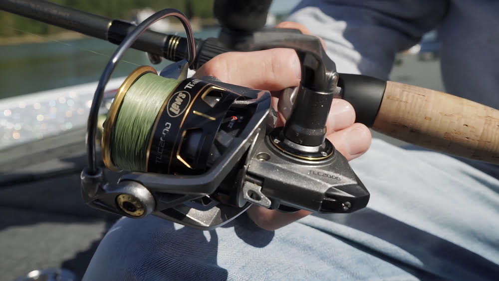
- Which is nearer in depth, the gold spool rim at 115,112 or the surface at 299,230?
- I'd say the gold spool rim at 115,112.
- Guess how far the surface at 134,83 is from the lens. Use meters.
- Close to 0.232 m.
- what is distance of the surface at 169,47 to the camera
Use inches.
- Close to 12.0 in.
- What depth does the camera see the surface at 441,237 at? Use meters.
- The camera is 0.305 m from the surface at 441,237.
